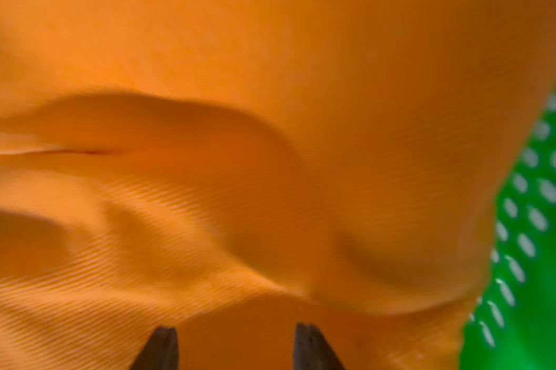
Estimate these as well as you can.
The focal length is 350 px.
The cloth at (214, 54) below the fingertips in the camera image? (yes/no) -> No.
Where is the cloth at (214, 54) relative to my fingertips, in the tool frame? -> Left by 0.007 m, up by 0.064 m, forward by 0.037 m.
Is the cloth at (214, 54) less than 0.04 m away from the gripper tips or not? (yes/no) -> No.
